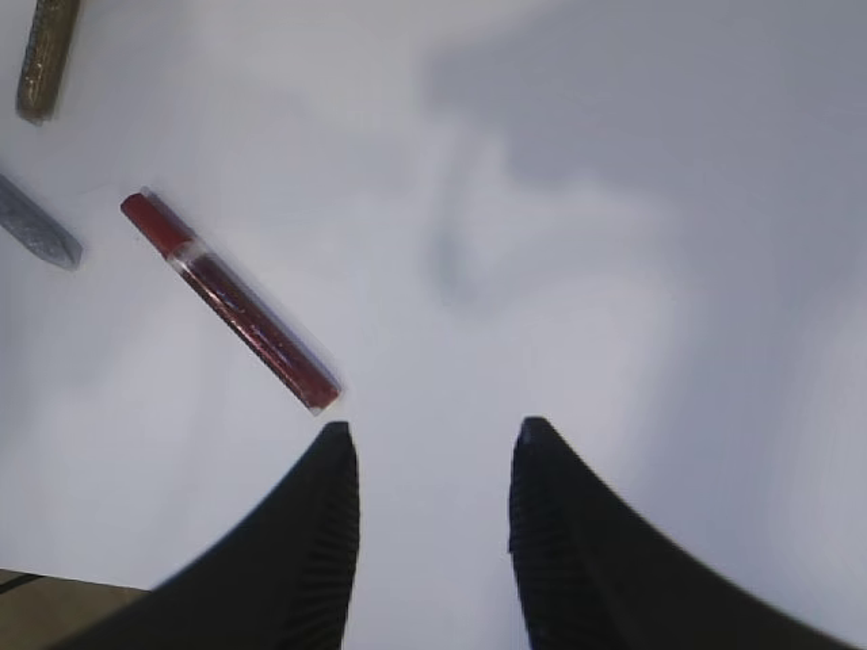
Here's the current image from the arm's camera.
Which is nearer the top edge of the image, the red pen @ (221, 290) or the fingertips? The red pen @ (221, 290).
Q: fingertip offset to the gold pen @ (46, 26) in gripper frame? 16.7 centimeters left / 6.1 centimeters up / 22.8 centimeters forward.
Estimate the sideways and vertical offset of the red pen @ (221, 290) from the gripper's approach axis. 9.0 centimeters left / 4.6 centimeters down.
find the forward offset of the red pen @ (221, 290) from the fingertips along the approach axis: Roughly 17.6 centimeters.
